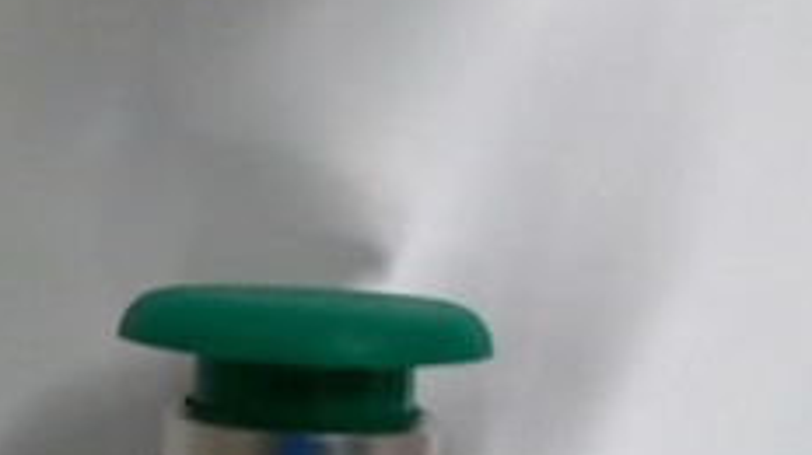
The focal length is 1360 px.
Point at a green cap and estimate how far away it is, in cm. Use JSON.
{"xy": [292, 358], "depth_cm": 13.1}
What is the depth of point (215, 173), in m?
0.18
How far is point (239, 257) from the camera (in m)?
0.18
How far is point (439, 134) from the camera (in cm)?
18.5
